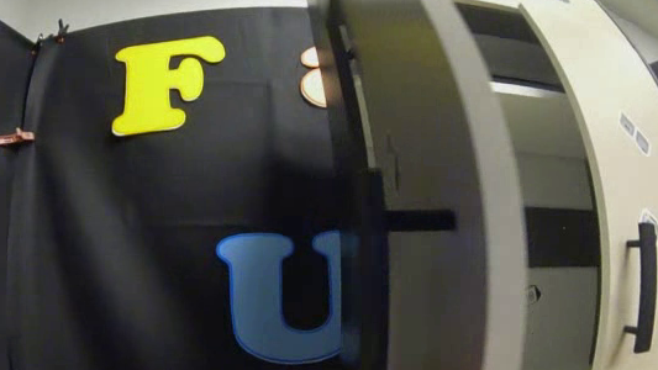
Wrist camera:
Q1. How far is the surface at (204, 202) from me, looking through this camera? [centimeters]
A1. 82.4 cm.

Q2. the camera and the surface at (485, 223) less than 6 cm apart? (Y/N)
A2. N.

Q3. Estimate the distance that separates the surface at (204, 202) and the surface at (519, 292). [centimeters]
A3. 77.7 cm.

Q4. So how far away from us is the surface at (164, 239) in this picture? [centimeters]
A4. 78.2 cm.

Q5. Which one is less deep in the scene, the surface at (519, 292) or the surface at (324, 121)?
A5. The surface at (519, 292).

Q6. Depth reading at the surface at (452, 216)? [centimeters]
A6. 16.6 cm.

